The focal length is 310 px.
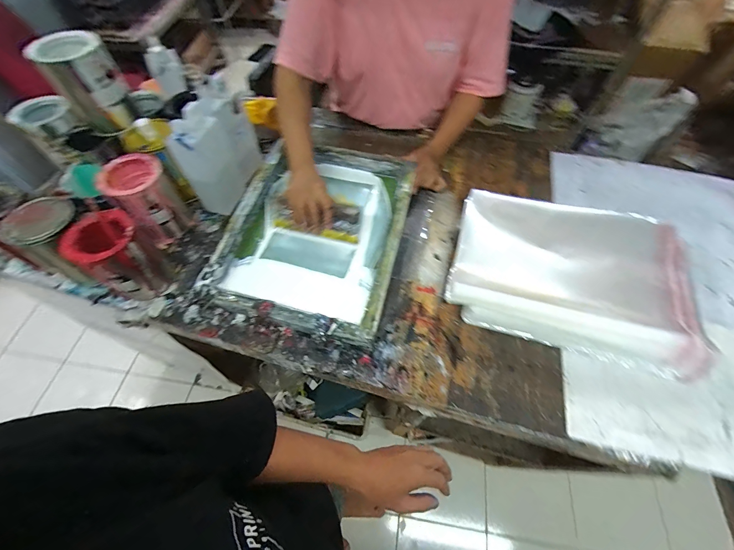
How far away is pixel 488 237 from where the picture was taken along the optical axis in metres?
0.648

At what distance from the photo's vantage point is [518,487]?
117.8 cm

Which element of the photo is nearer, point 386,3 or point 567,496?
point 386,3

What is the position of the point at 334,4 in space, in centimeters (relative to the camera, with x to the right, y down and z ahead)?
(-7.1, -59.4, 68.8)

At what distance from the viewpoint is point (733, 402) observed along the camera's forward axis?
51.6 cm

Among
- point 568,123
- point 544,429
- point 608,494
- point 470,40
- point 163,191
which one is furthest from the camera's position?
point 568,123

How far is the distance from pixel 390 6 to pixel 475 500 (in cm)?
155.9

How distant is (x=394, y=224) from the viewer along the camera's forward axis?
65.4 centimetres

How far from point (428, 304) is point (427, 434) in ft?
2.126

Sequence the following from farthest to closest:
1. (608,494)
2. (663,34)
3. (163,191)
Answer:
1. (663,34)
2. (608,494)
3. (163,191)

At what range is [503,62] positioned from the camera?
81.0 centimetres

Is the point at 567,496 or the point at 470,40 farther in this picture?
the point at 567,496

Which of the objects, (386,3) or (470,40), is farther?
(470,40)

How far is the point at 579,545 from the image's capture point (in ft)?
3.349

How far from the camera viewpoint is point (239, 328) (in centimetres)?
60.2

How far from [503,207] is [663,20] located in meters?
1.325

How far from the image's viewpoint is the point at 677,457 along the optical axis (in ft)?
1.571

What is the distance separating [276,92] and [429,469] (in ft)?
2.651

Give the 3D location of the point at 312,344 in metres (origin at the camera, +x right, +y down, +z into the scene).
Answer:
(-0.099, 0.127, 0.575)

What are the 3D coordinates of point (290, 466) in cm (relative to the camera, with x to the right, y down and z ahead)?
(-9.5, 23.8, 39.0)

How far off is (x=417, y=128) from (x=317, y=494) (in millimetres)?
892

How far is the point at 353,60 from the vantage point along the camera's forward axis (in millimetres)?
790

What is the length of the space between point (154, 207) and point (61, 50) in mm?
390
